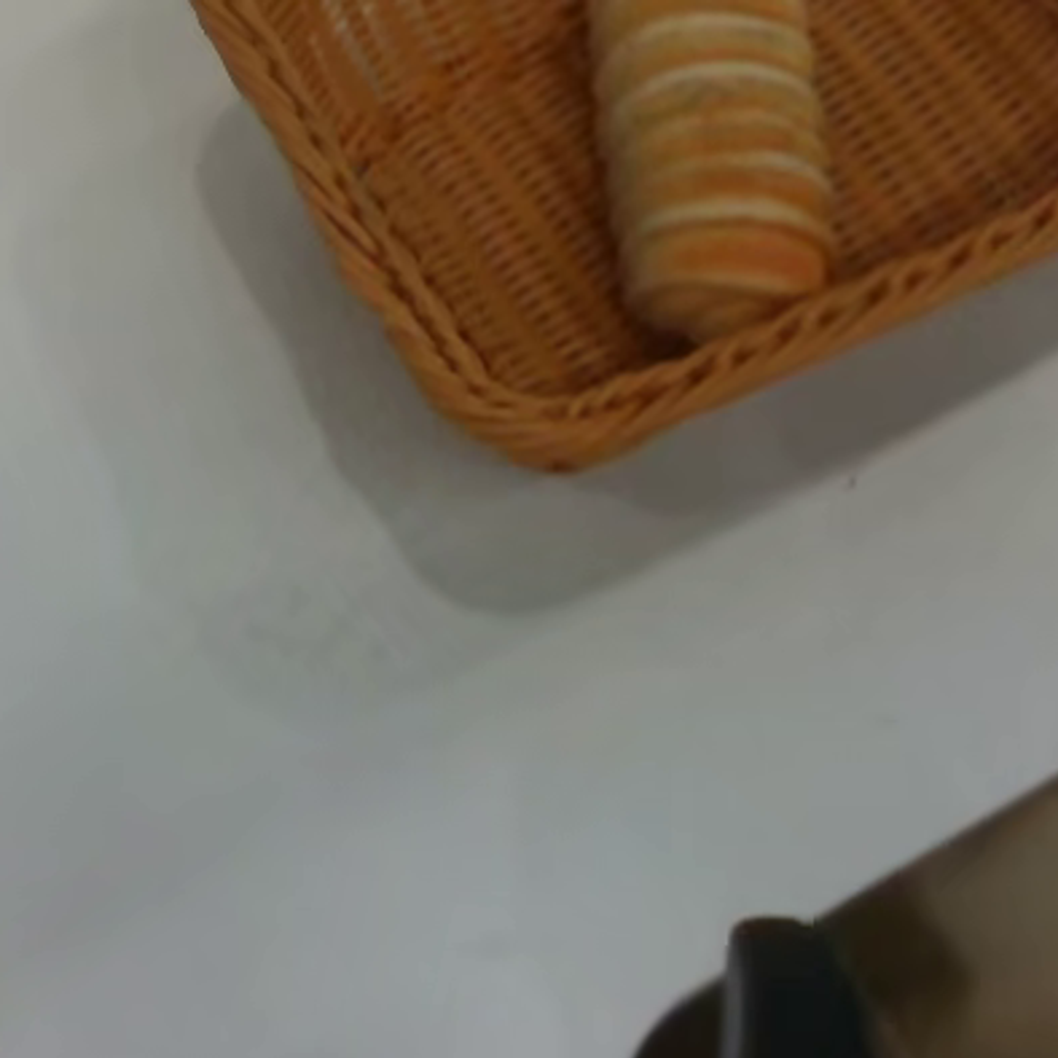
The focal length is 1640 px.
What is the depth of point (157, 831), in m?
0.438
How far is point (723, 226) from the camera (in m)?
0.450
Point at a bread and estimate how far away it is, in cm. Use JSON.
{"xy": [707, 162], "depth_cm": 45.6}
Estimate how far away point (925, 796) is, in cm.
44.8
